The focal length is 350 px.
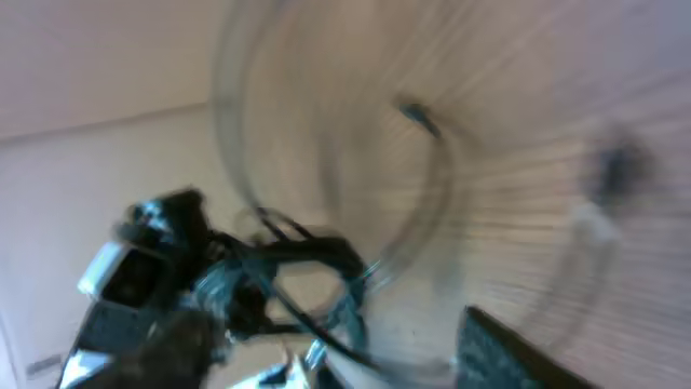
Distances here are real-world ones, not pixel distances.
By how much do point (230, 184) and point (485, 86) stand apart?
908mm

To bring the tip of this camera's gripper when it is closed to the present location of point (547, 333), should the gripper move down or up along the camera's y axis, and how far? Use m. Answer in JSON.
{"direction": "down", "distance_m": 0.047}

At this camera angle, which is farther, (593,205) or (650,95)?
(593,205)

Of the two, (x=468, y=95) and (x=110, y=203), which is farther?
(x=110, y=203)

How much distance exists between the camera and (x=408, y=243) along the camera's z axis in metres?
0.33

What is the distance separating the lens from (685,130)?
118 millimetres

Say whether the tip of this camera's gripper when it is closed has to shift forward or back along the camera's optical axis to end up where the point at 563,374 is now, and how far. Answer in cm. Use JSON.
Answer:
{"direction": "back", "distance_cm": 3.5}

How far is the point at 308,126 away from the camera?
0.50 metres

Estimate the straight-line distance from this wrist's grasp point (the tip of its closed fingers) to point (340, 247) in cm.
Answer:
11.6

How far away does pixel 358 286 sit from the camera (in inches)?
8.63

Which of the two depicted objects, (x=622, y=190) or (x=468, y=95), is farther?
(x=468, y=95)

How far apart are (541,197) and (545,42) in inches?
2.91

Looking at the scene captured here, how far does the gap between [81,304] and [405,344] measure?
34.42 inches

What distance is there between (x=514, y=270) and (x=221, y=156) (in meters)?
0.91

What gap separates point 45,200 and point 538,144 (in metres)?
1.07

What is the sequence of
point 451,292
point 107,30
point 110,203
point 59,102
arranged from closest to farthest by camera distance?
point 451,292 < point 107,30 < point 59,102 < point 110,203

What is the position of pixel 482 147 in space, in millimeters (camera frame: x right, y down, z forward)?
(82, -26, 205)

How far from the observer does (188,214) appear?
0.34 m

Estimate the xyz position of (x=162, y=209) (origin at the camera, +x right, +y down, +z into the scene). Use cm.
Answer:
(-17.1, 1.6, 33.1)

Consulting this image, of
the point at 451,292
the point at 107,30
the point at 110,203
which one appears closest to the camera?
the point at 451,292

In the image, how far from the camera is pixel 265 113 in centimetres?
74.9

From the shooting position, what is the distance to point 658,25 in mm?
116

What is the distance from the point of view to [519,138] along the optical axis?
0.18 m

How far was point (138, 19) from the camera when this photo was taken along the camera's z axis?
569mm

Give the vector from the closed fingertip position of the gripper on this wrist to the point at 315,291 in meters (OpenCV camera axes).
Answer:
(-0.062, 0.197, 0.727)

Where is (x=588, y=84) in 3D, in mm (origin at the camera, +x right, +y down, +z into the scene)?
(100, -44, 141)

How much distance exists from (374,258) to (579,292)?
256 millimetres
